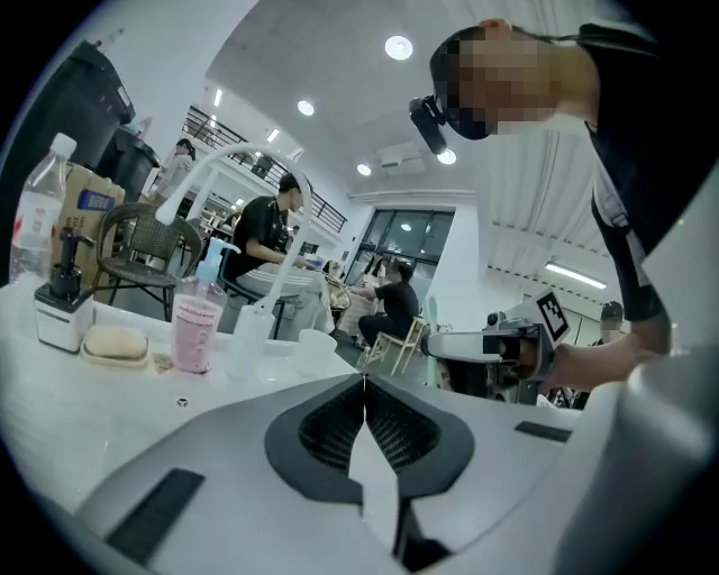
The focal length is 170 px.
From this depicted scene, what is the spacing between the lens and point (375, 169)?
519.0 centimetres

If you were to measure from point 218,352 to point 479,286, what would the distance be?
4.725m

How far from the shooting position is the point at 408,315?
1655mm

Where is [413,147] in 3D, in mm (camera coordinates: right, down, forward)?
(1464, -3899, 3791)

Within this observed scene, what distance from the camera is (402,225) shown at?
5.817 m

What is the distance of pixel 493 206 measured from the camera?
1.780 meters

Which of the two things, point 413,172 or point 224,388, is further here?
point 413,172

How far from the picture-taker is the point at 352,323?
1904 mm

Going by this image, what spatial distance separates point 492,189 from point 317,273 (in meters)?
2.110

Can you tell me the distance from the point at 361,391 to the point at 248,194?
6.400 meters

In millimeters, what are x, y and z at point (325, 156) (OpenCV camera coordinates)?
(-1302, -4817, 5221)

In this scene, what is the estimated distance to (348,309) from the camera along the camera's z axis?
5.967 ft

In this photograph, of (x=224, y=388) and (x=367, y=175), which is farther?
(x=367, y=175)

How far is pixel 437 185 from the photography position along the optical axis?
4.741 meters

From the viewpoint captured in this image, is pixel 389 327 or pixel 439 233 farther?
pixel 439 233

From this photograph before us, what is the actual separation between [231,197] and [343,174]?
13.625 feet

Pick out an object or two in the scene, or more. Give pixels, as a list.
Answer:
- pink soap bottle (196, 332)

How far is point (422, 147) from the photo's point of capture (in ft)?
12.031
